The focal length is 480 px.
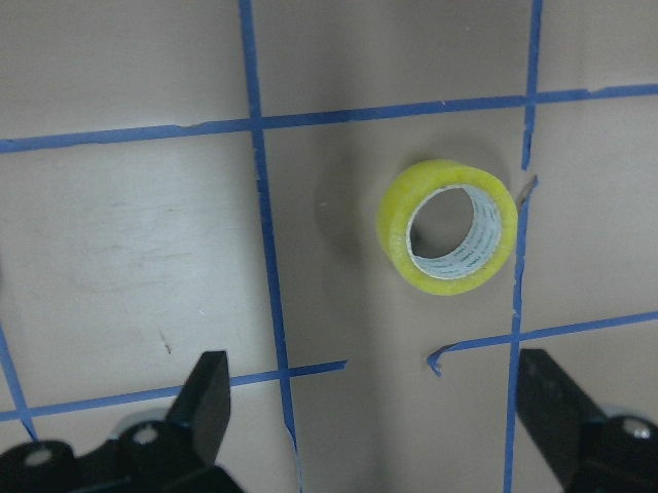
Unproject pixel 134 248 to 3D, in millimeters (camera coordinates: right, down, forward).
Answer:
(-171, 3, 404)

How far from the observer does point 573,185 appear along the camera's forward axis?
17.76 inches

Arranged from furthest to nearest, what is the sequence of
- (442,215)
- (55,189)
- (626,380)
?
(626,380) → (442,215) → (55,189)

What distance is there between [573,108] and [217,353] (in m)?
0.408

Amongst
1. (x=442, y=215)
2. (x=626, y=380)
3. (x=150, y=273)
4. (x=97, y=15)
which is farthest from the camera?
(x=626, y=380)

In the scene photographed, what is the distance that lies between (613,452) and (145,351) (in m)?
0.415

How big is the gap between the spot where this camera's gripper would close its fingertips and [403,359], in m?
0.335

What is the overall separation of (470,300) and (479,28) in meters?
0.246

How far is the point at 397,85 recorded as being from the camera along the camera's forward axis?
1.305 feet

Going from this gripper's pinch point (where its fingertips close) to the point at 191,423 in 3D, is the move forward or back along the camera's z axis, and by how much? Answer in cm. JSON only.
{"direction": "back", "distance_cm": 4.9}

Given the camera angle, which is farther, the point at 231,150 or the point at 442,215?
the point at 442,215

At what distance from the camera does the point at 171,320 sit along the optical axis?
429mm

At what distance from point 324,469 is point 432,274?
0.829ft

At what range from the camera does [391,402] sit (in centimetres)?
49.4

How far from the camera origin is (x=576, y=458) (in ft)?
0.339

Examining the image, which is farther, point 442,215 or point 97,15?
point 442,215

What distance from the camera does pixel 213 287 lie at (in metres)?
0.426

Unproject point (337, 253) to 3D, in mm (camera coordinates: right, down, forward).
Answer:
(0, 8, 435)

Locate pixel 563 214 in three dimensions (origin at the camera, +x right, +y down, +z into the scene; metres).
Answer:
(0.216, -0.029, 0.459)

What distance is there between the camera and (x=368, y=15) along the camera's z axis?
1.238 ft

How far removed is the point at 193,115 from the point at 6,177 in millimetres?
152

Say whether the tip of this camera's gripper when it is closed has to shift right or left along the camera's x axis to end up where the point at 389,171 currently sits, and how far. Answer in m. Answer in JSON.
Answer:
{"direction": "right", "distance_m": 0.034}

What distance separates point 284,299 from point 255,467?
18.9 centimetres

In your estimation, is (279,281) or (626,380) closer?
(279,281)

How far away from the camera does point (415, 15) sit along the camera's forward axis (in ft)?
1.256

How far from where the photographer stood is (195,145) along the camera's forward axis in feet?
1.269

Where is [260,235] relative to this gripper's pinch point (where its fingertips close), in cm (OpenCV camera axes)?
(-7.8, -4.7, 25.9)
